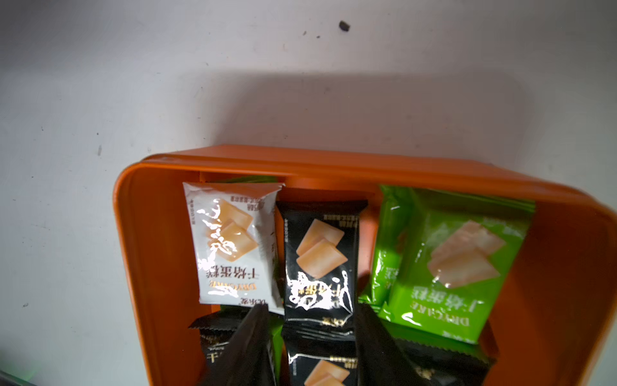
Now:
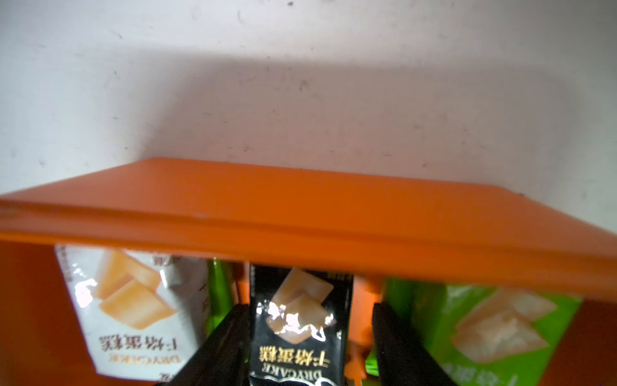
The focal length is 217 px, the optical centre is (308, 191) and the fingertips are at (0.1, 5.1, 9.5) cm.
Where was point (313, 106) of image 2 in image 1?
[333, 105]
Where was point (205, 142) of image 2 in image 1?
[257, 133]
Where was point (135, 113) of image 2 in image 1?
[211, 114]
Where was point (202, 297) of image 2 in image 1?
[271, 240]
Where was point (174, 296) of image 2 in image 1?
[257, 233]
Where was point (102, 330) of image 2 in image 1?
[208, 261]
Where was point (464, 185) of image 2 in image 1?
[446, 160]
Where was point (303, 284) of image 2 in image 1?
[322, 231]
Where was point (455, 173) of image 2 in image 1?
[441, 152]
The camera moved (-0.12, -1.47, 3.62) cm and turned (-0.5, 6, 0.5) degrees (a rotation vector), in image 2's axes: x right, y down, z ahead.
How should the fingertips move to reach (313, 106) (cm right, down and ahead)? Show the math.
In image 1: (333, 105)
Lens distortion: small
With the camera's turn undone = (333, 105) rotated by (0.5, -6, -0.5) degrees = (309, 103)
Shift in x = 309 - 313 = -4 px, too small to triangulate
Depth by eye ≈ 8.6 cm
Right of the camera ≈ 0.2 cm
Down from the camera ≈ -3.1 cm
Offset = (right, down, depth) - fingertips = (0.2, -3.1, 8.6) - (0.1, 5.1, 9.5) = (0.1, -8.2, -0.9) cm
Between the fingers? no
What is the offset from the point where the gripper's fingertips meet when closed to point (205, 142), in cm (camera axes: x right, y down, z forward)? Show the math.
In image 1: (257, 133)
Lens distortion: small
With the camera's turn undone = (257, 133) rotated by (0.5, -6, -0.5) degrees = (232, 130)
Shift in x = 232 - 205 = 27 px
Pixels from centre = 232 - 308 = -76 px
Depth = (focal length · move right - pixels from centre · move ahead) / shift = (217 · (-0.12) - (-76) · 3.62) / 27 = (-26.04 - (-275.12)) / 27 = 249.08 / 27 = 9.2 cm
Right of the camera ≈ -4.4 cm
Down from the camera ≈ -1.9 cm
Offset = (right, down, depth) - fingertips = (-4.4, -1.9, 9.2) - (0.1, 5.1, 9.5) = (-4.5, -7.0, -0.3) cm
Between the fingers? no
